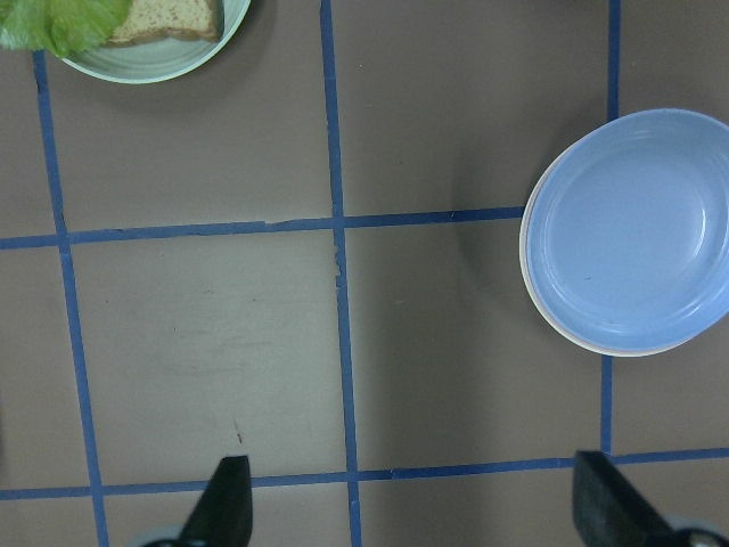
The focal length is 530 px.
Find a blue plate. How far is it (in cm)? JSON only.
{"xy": [627, 222], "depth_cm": 46.7}
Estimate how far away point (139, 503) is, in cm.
52.1
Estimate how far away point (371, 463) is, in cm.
51.6
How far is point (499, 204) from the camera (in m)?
0.47
